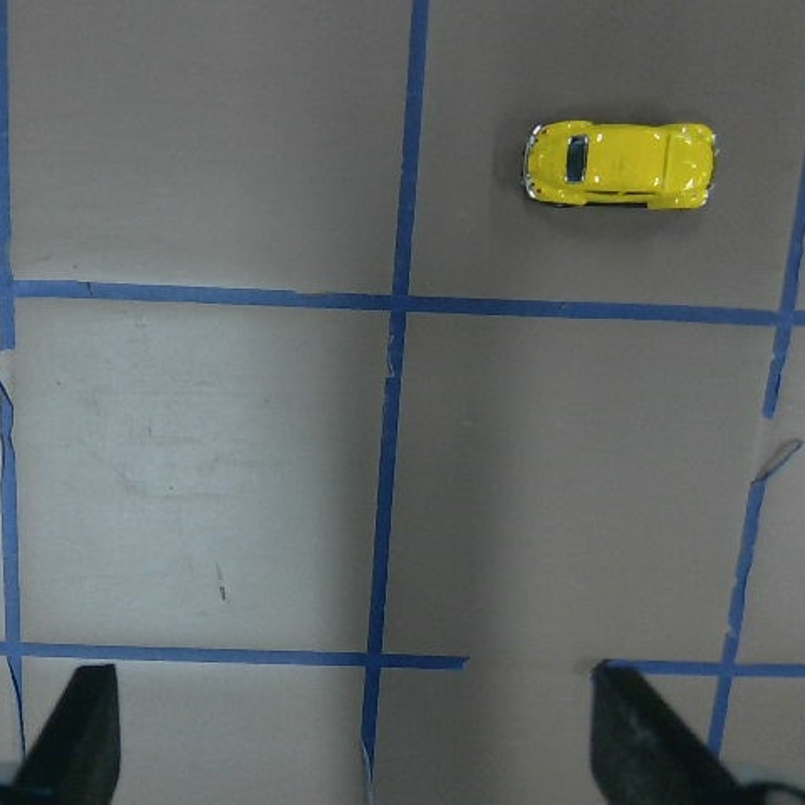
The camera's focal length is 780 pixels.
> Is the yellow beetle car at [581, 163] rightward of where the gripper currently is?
Yes
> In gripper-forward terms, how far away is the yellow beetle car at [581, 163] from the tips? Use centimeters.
About 29.3 centimeters along the axis.
